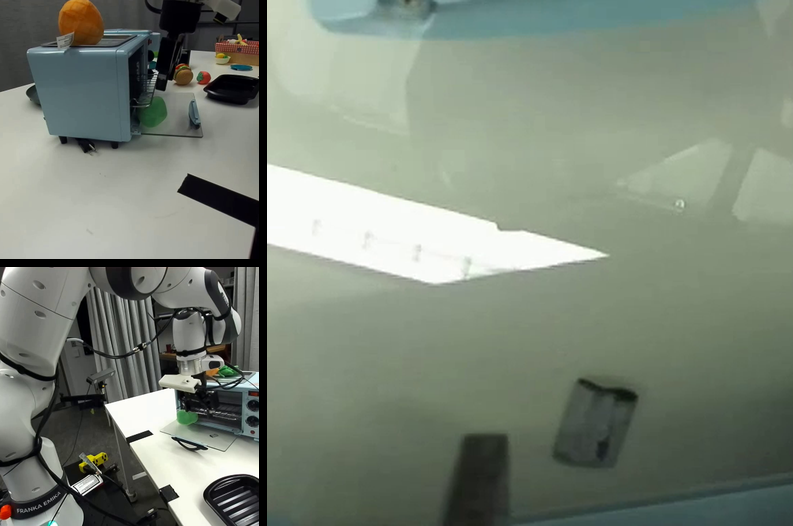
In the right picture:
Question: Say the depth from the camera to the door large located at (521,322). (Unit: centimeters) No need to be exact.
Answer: around 26 centimeters

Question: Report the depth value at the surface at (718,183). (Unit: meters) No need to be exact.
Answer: around 0.24 meters

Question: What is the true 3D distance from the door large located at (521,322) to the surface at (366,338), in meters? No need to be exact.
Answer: around 0.04 meters

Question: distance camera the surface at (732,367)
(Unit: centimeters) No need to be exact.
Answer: around 26 centimeters

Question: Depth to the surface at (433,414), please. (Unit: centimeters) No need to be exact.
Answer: around 27 centimeters

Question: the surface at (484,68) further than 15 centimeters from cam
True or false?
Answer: true

